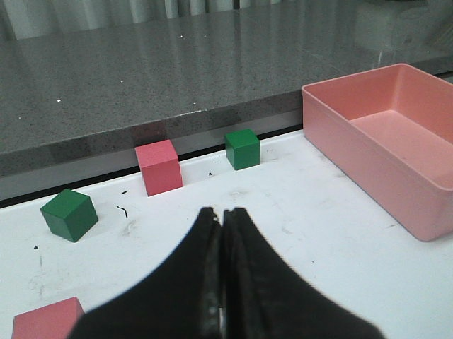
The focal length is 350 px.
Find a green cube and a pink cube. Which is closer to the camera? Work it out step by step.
Green cube: at (69, 215), depth ≈ 47.2 cm
Pink cube: at (158, 157), depth ≈ 54.5 cm
Comparison: 47.2 < 54.5
Closer to the camera: green cube
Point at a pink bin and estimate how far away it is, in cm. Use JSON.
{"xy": [381, 121], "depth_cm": 70.4}
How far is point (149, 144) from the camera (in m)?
0.576
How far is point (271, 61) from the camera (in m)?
0.765
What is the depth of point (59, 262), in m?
0.466
